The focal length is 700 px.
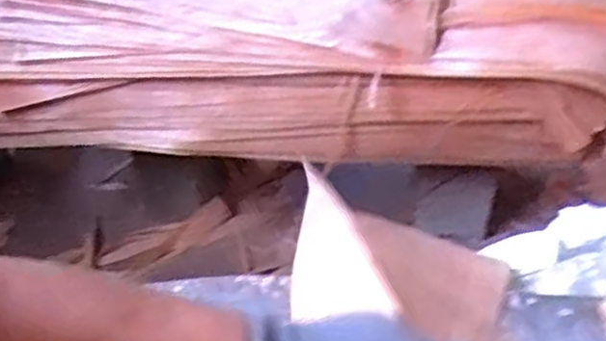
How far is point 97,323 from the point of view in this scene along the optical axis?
372mm

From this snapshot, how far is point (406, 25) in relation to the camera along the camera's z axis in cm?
139.3

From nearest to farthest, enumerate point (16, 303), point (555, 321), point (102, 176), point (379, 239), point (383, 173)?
point (16, 303) → point (555, 321) → point (379, 239) → point (383, 173) → point (102, 176)

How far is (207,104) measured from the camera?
1.487 metres

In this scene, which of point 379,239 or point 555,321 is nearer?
point 555,321

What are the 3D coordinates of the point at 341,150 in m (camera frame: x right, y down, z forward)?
(0.077, -0.041, 1.512)

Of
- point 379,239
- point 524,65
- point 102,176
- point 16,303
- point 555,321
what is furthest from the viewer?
point 102,176

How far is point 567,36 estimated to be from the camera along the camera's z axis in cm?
137.9

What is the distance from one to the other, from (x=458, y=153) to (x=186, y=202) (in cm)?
98.2

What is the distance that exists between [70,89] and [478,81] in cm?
83.5

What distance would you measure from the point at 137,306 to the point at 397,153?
3.916 ft

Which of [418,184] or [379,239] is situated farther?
[418,184]

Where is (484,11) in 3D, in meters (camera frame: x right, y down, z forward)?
(0.353, -0.312, 1.450)

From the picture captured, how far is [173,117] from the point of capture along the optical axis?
1.499m

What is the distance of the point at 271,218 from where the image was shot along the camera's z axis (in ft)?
6.431

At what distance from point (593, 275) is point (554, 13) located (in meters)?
0.717

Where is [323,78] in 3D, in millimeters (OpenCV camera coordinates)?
(38, -183, 1423)

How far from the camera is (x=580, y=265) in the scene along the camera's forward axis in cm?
82.7

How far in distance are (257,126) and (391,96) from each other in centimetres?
29.1

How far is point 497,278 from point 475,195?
109.2 cm

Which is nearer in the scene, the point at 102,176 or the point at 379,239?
the point at 379,239

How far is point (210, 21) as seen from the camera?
1.421m

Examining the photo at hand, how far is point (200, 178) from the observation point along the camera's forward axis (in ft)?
6.904
